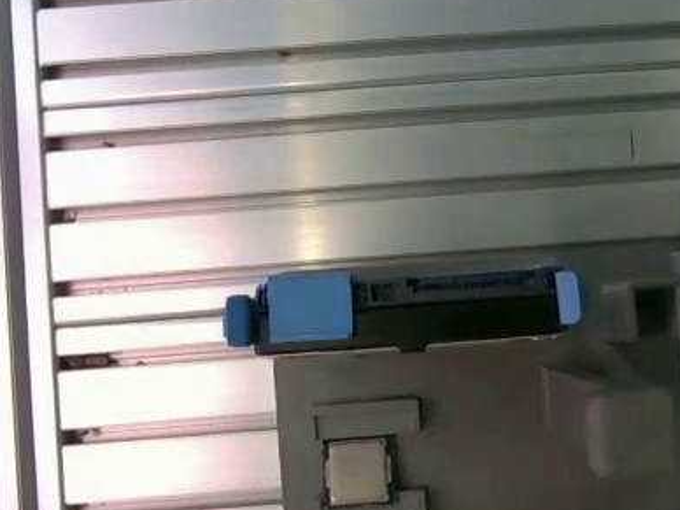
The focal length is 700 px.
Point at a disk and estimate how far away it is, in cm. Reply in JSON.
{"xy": [402, 311], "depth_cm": 22.3}
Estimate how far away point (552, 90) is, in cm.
38.6
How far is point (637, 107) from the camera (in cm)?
38.9
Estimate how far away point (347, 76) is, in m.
0.39
